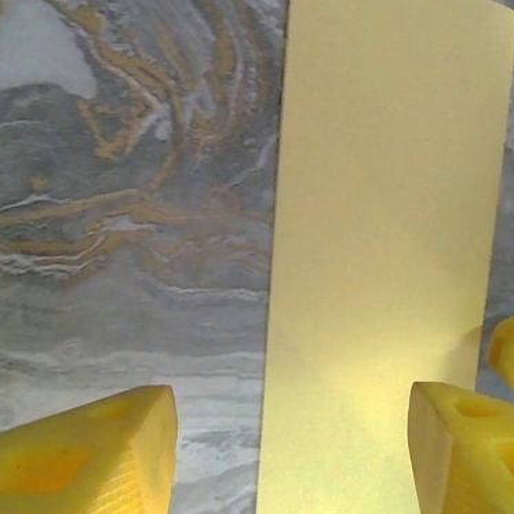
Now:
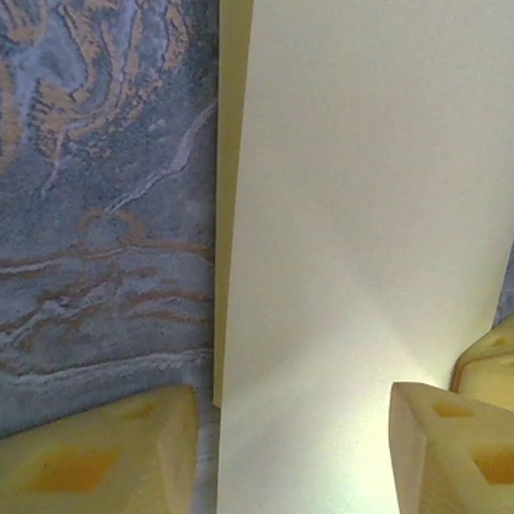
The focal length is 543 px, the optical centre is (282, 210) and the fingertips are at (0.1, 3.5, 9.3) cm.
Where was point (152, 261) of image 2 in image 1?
[243, 225]
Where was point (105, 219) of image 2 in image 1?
[220, 194]
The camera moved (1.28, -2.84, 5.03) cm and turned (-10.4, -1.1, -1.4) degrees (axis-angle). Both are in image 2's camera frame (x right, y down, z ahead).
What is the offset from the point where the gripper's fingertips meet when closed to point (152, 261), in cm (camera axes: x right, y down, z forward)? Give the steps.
Same point in image 1: (243, 225)
Lens distortion: small
Corrected for the turn = (243, 225) rotated by (10.4, 1.1, 1.4) degrees = (254, 125)
Disparity in y = 125 − 261 = -136 px
Pixels from centre = 125 − 210 = -85 px
Depth = (focal length × move down − pixels from centre × move ahead) ÷ disparity = (543 × (-2.84) − (-85) × 5.03) ÷ (-136) = (-1542.12 − (-427.55)) ÷ (-136) = -1114.57 ÷ (-136) = 8.2 cm
Right of the camera = (x − centre x) × depth ÷ focal length = (152 − 282) × 8.2 ÷ 543 = -2.0 cm
Down from the camera = (y − centre y) × depth ÷ focal length = (261 − 210) × 8.2 ÷ 543 = 0.8 cm
From the fingertips = (right, down, depth) − fingertips = (-2.0, 0.8, 8.2) − (0.1, 3.5, 9.3) = (-2.1, -2.7, -1.1) cm
Between the fingers? no
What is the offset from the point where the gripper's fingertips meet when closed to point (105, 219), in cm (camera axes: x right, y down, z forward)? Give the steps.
Same point in image 1: (220, 194)
Lens distortion: small
Corrected for the turn = (220, 194) rotated by (10.4, 1.1, 1.4) degrees = (231, 92)
Disparity in y = 92 − 219 = -127 px
Pixels from centre = 92 − 210 = -118 px
Depth = (focal length × move down − pixels from centre × move ahead) ÷ disparity = (543 × (-2.84) − (-118) × 5.03) ÷ (-127) = (-1542.12 − (-593.54)) ÷ (-127) = -948.58 ÷ (-127) = 7.5 cm
Right of the camera = (x − centre x) × depth ÷ focal length = (105 − 282) × 7.5 ÷ 543 = -2.4 cm
Down from the camera = (y − centre y) × depth ÷ focal length = (219 − 210) × 7.5 ÷ 543 = 0.1 cm
From the fingertips = (right, down, depth) − fingertips = (-2.4, 0.1, 7.5) − (0.1, 3.5, 9.3) = (-2.5, -3.4, -1.8) cm
Between the fingers? no
